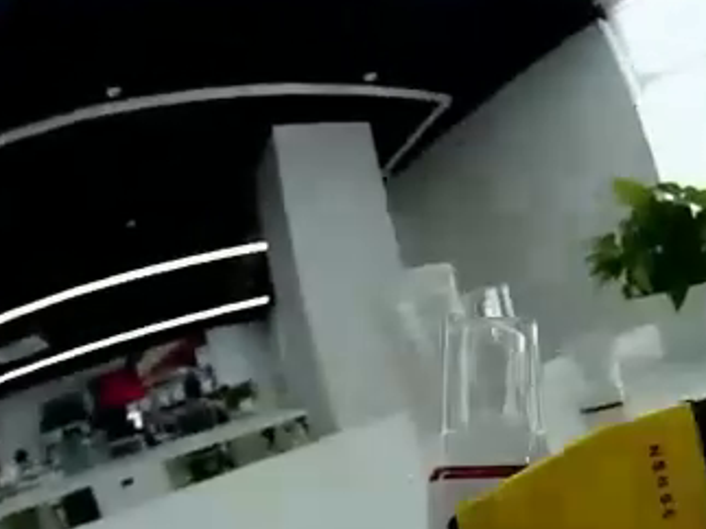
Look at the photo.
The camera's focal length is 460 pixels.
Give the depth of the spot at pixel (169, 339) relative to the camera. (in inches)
Roughly 172 inches.

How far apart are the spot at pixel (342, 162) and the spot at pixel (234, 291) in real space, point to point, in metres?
Roughly 2.12 metres in a straight line.

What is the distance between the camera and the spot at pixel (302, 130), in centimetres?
Approximately 311 centimetres.

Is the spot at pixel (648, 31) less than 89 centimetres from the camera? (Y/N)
N.

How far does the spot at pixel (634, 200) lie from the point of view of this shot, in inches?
32 inches from the camera.

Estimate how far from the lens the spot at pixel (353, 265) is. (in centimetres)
Close to 293 centimetres.

